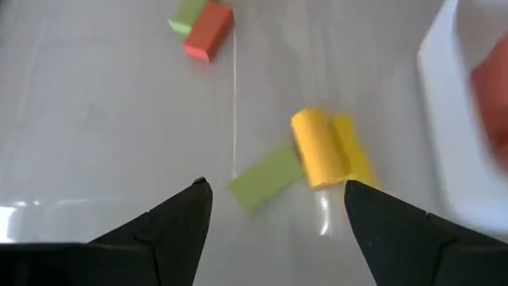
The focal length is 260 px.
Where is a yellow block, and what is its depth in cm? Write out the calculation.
Pixel: (323, 162)
Edge pixels: (306, 108), (330, 184)
Apparent size = sqrt((330 - 306)^2 + (184 - 108)^2) = 80 px
Real size ≈ 6.4 cm
Distance from the camera = focal length * real size / apparent size = 260 * 6.4 / 80 = 20.8 cm
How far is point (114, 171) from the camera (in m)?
0.23
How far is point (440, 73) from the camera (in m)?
0.20
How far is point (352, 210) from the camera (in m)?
0.10
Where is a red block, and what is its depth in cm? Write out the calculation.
Pixel: (203, 40)
Edge pixels: (194, 22), (223, 38)
Apparent size = sqrt((223 - 194)^2 + (38 - 22)^2) = 33 px
Real size ≈ 3.4 cm
Distance from the camera = focal length * real size / apparent size = 260 * 3.4 / 33 = 26.8 cm
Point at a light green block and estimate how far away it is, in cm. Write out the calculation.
Pixel: (262, 182)
Edge pixels: (237, 199), (296, 156)
Apparent size = sqrt((296 - 237)^2 + (199 - 156)^2) = 73 px
Real size ≈ 6.1 cm
Distance from the camera = focal length * real size / apparent size = 260 * 6.1 / 73 = 21.7 cm
